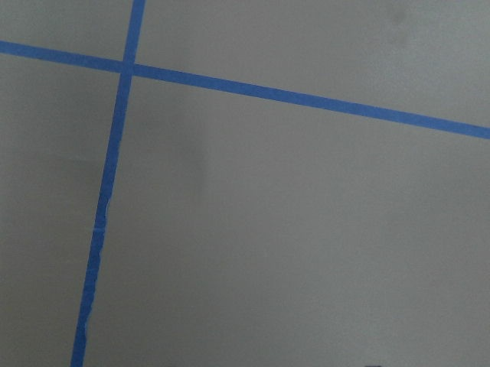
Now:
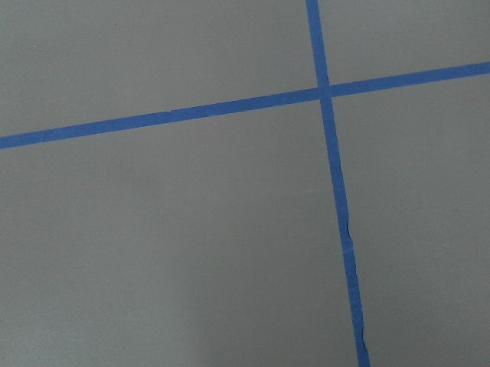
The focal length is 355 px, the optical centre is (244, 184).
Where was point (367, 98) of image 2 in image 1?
[167, 88]
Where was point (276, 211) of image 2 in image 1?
[40, 167]
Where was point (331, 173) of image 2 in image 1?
[107, 148]
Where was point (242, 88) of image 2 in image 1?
[48, 37]
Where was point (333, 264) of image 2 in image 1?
[80, 238]
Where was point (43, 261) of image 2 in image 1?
out of view
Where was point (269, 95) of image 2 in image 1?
[72, 52]
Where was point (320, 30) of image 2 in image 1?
[142, 9]
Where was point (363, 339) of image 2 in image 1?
[85, 325]
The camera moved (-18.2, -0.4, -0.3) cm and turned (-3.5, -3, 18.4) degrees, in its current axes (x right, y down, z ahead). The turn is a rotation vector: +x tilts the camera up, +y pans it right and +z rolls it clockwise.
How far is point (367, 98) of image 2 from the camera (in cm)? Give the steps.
In image 1: (167, 88)
Lens distortion: small
Corrected for the turn = (167, 88) rotated by (3.5, 3, -18.4) degrees = (155, 93)
Parallax in x = 155 − 367 = -212 px
Pixels from centre = 155 − 244 = -89 px
Depth = (focal length × move right − pixels from centre × move ahead) / parallax = (355 × (-18.2) − (-89) × (-0.3)) / (-212) = (-6461 − 26.7) / (-212) = -6487.7 / (-212) = 30.6 cm
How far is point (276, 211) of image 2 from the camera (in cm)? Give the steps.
In image 1: (40, 167)
Lens distortion: small
Corrected for the turn = (40, 167) rotated by (3.5, 3, -18.4) degrees = (65, 207)
Parallax in x = 65 − 276 = -211 px
Pixels from centre = 65 − 244 = -179 px
Depth = (focal length × move right − pixels from centre × move ahead) / parallax = (355 × (-18.2) − (-179) × (-0.3)) / (-211) = (-6461 − 53.7) / (-211) = -6514.7 / (-211) = 30.9 cm
